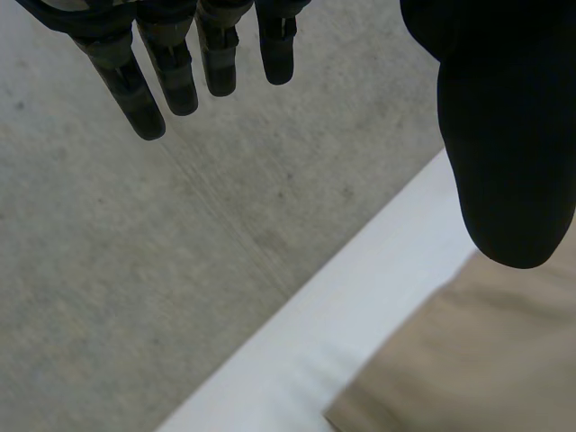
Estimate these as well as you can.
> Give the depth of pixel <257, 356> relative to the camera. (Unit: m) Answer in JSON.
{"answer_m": 0.509}
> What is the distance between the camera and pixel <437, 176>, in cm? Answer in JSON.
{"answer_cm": 64.9}
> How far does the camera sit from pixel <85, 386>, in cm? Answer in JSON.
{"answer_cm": 49.9}
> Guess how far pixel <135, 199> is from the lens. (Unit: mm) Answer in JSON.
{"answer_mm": 544}
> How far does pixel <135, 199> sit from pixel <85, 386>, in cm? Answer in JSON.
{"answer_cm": 27.8}
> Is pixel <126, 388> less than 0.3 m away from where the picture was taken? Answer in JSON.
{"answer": false}
